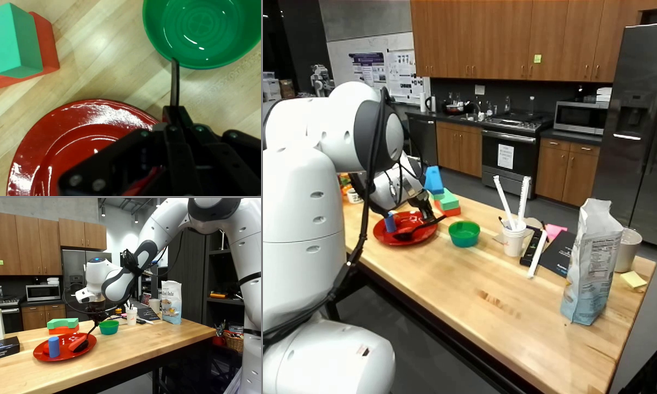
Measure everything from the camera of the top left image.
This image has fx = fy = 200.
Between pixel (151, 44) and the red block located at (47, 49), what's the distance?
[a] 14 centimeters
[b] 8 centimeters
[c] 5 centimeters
a
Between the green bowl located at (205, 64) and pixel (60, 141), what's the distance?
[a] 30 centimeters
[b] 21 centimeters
b
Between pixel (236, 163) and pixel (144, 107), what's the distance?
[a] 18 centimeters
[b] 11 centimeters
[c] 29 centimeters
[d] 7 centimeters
a
